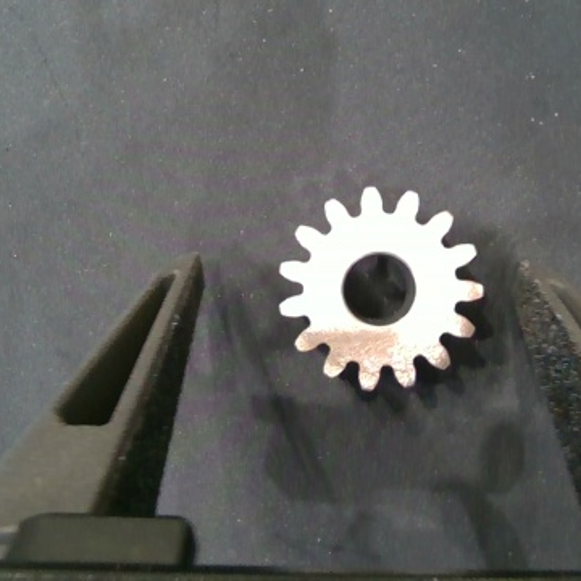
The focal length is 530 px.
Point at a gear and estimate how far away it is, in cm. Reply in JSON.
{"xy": [376, 233], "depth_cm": 10.8}
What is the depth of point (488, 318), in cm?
13.1
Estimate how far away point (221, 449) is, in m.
0.139
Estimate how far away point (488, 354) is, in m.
0.132
